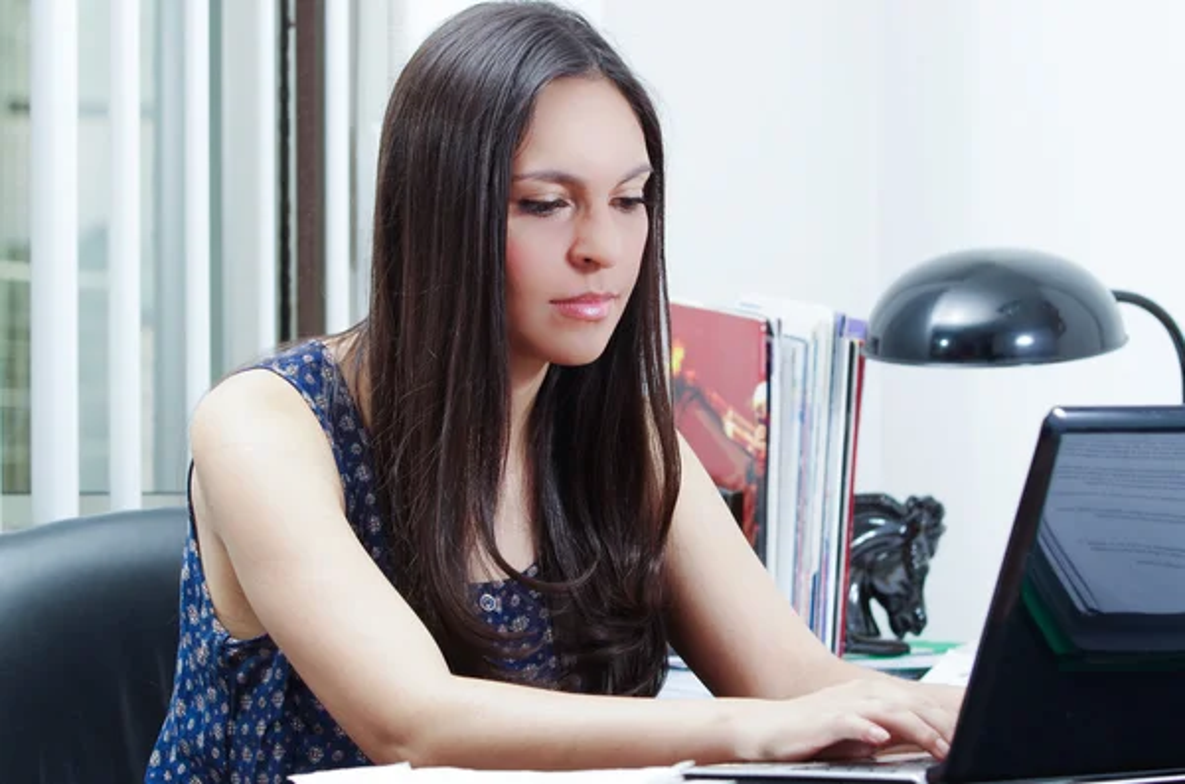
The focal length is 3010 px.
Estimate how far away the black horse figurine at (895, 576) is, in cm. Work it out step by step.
Edge pixels: (890, 495), (876, 657)
Actual size ≈ 13.4 cm
Size in the image = √((890 - 876)² + (657 - 495)²) = 163 px
Depth = focal length × actual size / size in the image = 3010 × 13.4 / 163 = 247.4 cm
